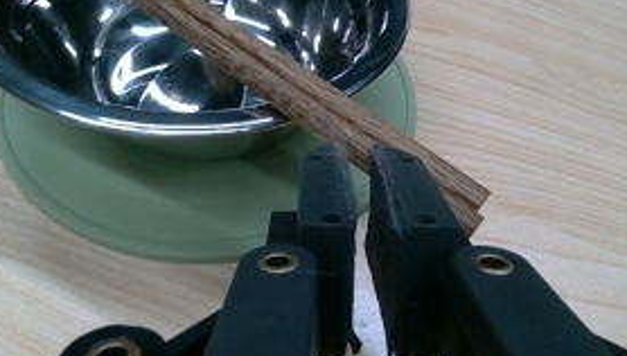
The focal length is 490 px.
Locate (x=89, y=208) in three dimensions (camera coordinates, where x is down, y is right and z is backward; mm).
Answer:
(10, -70, -154)

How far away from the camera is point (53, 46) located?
0.16 metres

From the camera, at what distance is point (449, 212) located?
0.258ft

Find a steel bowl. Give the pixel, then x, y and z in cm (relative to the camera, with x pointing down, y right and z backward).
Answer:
(66, 25), at (-5.3, -8.7, -17.1)

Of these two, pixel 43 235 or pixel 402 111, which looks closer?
pixel 43 235

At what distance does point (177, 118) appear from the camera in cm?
11.9

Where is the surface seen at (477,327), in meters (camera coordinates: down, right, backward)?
(0.019, 0.021, -0.062)

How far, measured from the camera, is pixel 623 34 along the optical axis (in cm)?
25.6

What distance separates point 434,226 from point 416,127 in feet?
0.40

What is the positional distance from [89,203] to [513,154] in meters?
0.16

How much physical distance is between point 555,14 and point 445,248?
237 mm

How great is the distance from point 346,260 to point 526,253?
0.368 ft

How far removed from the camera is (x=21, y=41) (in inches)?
5.75

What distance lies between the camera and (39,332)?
134 millimetres

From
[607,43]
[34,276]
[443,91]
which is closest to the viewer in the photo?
[34,276]

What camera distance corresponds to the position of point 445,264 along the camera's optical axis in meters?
0.07

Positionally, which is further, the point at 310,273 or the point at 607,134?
the point at 607,134

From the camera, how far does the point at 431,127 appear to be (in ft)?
0.65

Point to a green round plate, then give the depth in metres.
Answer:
(134, 210), 0.155 metres
